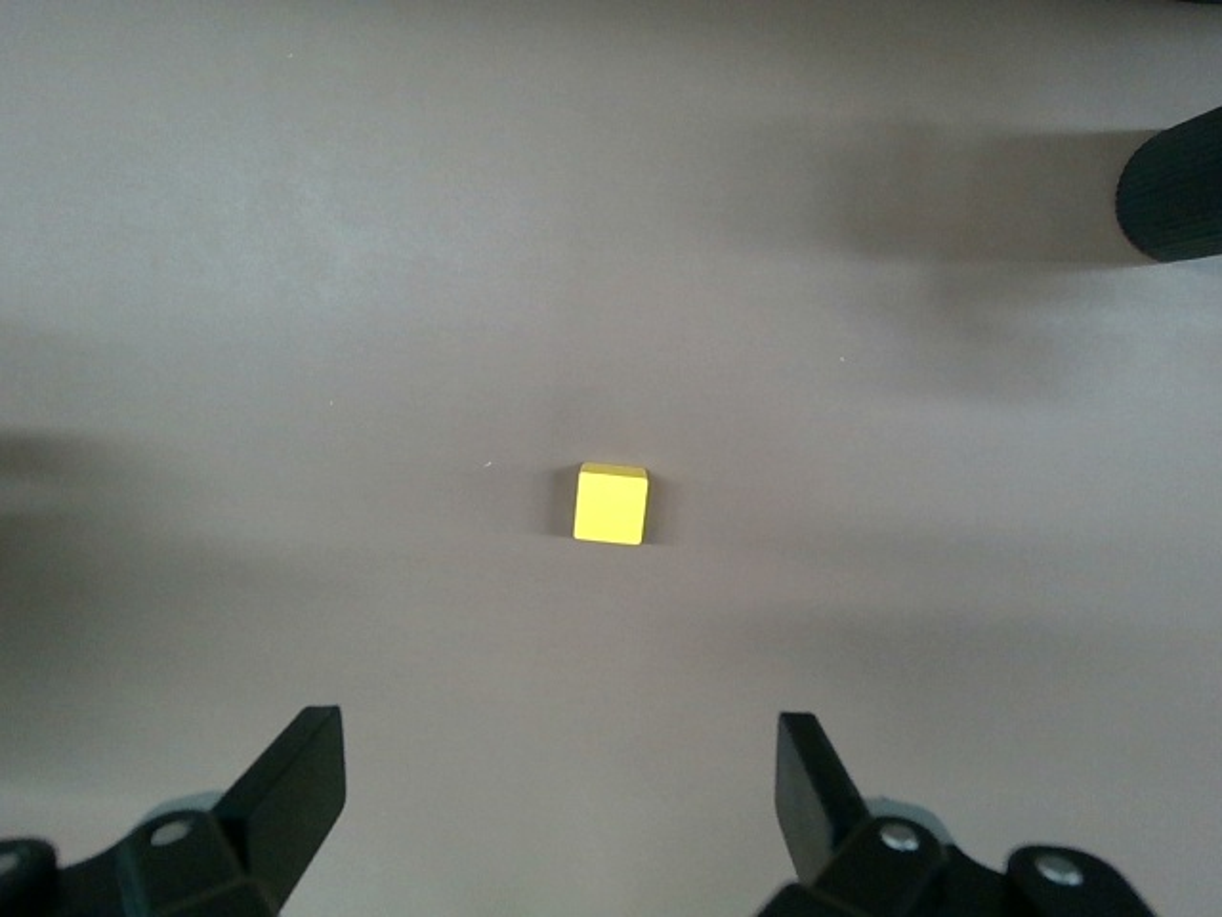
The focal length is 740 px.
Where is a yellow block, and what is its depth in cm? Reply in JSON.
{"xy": [613, 491], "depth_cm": 53.5}
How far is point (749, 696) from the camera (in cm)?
60.6
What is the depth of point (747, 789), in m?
0.618
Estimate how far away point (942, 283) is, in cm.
55.6
